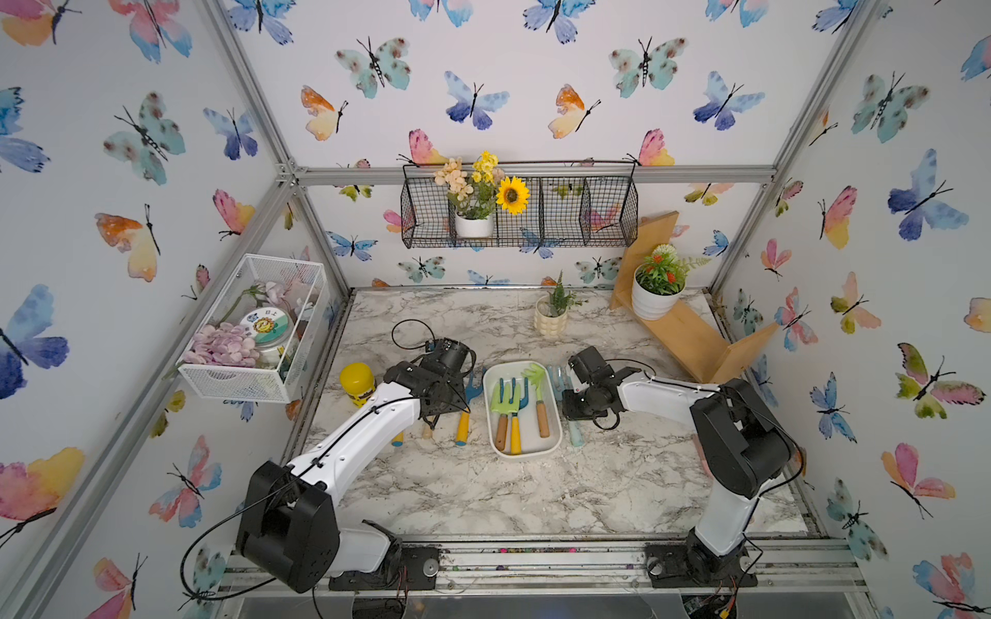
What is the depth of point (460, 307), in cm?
119.5
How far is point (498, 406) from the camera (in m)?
0.97
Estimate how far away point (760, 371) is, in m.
1.06
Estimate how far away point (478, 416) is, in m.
0.96
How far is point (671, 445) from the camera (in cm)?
91.5
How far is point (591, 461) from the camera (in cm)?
89.3
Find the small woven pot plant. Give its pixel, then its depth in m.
(550, 311), 1.044 m
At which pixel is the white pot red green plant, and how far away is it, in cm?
(656, 288), 96.7 cm
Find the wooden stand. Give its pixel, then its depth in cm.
(690, 336), 103.3 cm
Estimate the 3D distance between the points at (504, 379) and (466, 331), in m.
0.21
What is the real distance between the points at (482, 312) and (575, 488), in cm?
56.7
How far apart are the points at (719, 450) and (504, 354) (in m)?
0.65
